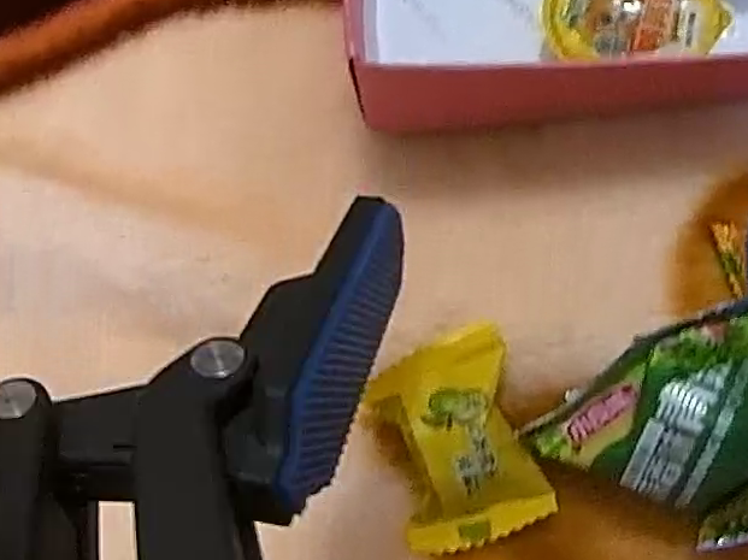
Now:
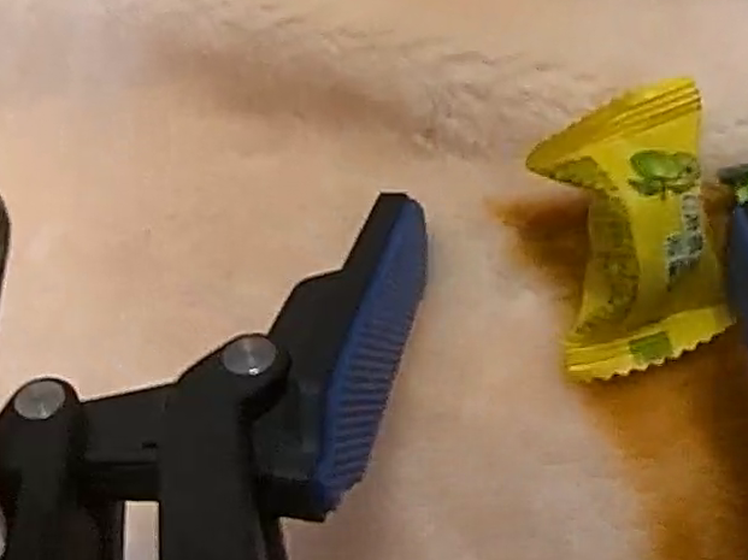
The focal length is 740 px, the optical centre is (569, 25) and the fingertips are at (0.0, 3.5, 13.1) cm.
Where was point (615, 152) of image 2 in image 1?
[420, 390]
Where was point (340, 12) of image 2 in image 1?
[222, 262]
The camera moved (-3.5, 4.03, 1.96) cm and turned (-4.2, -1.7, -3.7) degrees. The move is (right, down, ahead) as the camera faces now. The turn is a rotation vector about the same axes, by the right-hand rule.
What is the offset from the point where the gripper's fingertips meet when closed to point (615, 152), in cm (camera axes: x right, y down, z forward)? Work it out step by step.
Same point in image 1: (420, 390)
Lens distortion: too large to triangulate
Depth by eye ≈ 11.5 cm
Right of the camera = (x - centre x) * depth / focal length = (615 - 569) * 11.5 / 740 = 0.7 cm
Down from the camera = (y - centre y) * depth / focal length = (152 - 25) * 11.5 / 740 = 2.0 cm
From the fingertips = (right, down, depth) - fingertips = (0.7, 2.0, 11.5) - (0.0, 3.5, 13.1) = (0.7, -1.5, -1.6) cm
Would closing now pinch that exact spot? no
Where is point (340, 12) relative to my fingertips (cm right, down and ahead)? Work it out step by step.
Same point in image 1: (222, 262)
Lens distortion: too large to triangulate
Depth by eye ≈ 14.9 cm
Right of the camera ≈ -4.8 cm
Down from the camera ≈ -0.3 cm
From the fingertips = (right, down, depth) - fingertips = (-4.8, -0.3, 14.9) - (0.0, 3.5, 13.1) = (-4.8, -3.8, 1.8) cm
Would closing now pinch that exact spot? no
